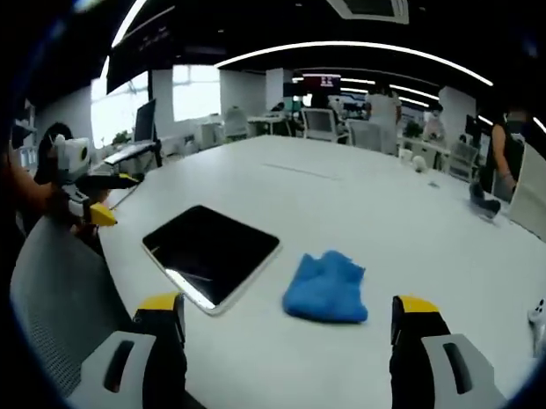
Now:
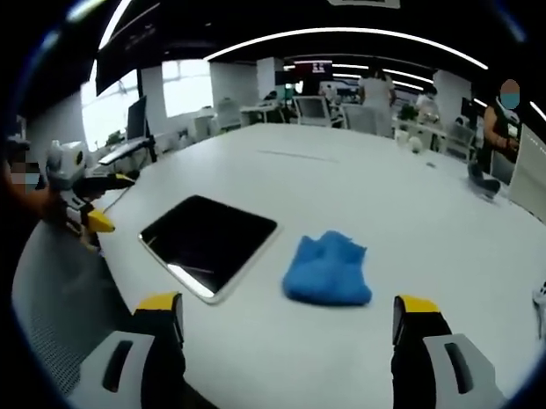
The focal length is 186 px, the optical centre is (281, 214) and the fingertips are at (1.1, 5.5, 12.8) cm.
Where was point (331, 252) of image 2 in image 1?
[331, 271]
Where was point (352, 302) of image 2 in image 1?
[349, 320]
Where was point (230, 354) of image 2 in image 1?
[230, 363]
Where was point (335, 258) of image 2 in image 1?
[334, 277]
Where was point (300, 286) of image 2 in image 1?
[299, 303]
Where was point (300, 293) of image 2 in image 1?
[299, 310]
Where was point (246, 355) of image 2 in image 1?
[246, 366]
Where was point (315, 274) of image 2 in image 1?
[314, 292]
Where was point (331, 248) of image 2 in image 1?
[331, 267]
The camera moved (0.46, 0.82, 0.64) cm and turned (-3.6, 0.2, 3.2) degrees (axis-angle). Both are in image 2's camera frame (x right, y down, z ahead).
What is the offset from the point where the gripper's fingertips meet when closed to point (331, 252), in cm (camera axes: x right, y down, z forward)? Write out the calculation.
Same point in image 1: (331, 271)
Lens distortion: small
Without the rotation = (331, 271) rotated by (3.6, -0.2, -3.2) degrees = (332, 256)
Parallax in y = 256 - 252 = 4 px, too small to triangulate
Depth ≈ 21.6 cm
Right of the camera ≈ 6.1 cm
Down from the camera ≈ 4.6 cm
Offset = (right, down, depth) - fingertips = (6.1, 4.6, 21.6) - (1.1, 5.5, 12.8) = (5.0, -0.9, 8.8) cm
Would the fingertips close on that exact spot? no
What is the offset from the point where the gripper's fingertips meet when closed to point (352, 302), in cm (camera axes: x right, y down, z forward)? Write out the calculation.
Same point in image 1: (349, 320)
Lens distortion: too large to triangulate
Depth ≈ 16.9 cm
Right of the camera ≈ 7.5 cm
Down from the camera ≈ 9.2 cm
Offset = (right, down, depth) - fingertips = (7.5, 9.2, 16.9) - (1.1, 5.5, 12.8) = (6.4, 3.7, 4.1) cm
Would the fingertips close on that exact spot? no
